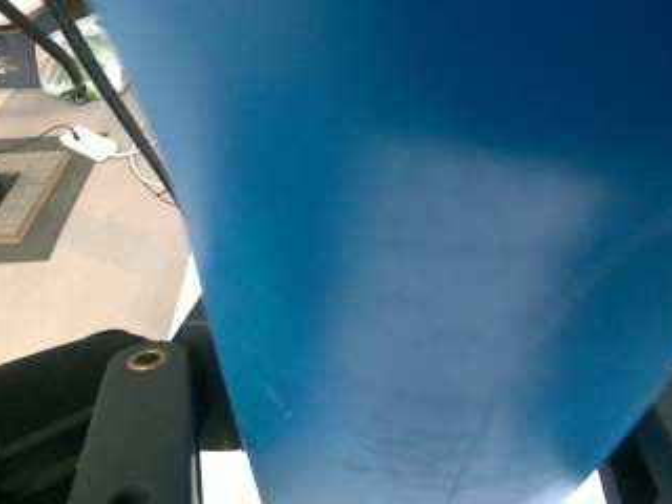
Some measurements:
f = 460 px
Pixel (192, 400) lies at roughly 7cm from the camera.
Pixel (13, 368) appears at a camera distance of 39cm.
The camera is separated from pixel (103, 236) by 140cm.
